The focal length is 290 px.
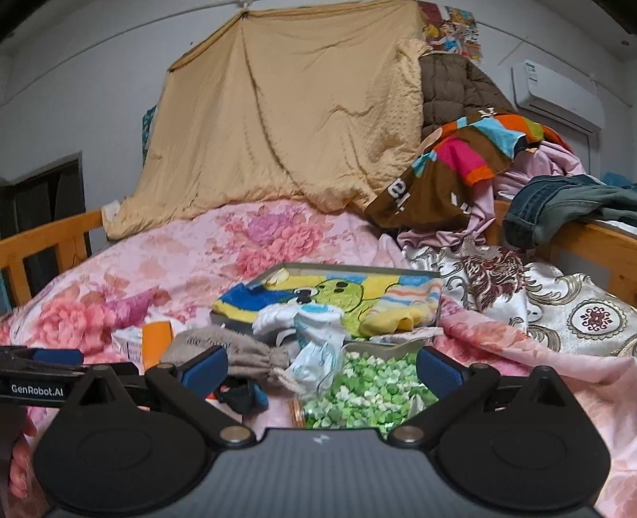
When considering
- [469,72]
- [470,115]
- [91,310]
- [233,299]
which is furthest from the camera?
[469,72]

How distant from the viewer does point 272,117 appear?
104.0 cm

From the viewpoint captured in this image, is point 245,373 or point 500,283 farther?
point 500,283

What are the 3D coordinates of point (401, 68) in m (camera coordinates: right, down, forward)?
(0.270, -0.706, 0.796)

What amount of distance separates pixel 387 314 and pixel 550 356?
21.9 centimetres

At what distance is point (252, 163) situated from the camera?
3.257 ft

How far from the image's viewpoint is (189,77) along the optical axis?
1079 mm

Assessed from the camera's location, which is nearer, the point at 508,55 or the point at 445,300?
the point at 445,300

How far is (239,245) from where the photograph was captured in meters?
0.801

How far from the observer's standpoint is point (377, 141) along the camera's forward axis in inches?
36.27

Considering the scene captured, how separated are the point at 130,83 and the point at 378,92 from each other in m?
1.309

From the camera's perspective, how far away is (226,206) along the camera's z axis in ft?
2.975

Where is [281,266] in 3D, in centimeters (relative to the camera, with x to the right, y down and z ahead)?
(-9.2, -2.1, 66.5)

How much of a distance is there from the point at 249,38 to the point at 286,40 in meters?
0.178

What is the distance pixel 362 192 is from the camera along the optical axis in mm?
839

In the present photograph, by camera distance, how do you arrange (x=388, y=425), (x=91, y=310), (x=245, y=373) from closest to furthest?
(x=388, y=425) < (x=245, y=373) < (x=91, y=310)

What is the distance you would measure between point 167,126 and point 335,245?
1013 millimetres

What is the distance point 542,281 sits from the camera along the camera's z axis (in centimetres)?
33.2

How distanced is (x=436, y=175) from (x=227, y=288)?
56.0 cm

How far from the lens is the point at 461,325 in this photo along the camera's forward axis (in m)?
0.368

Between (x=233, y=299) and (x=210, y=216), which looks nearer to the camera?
(x=233, y=299)

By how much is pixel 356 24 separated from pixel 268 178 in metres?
0.963

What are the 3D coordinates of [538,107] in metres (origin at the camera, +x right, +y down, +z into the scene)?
(1.232, -0.962, 1.134)
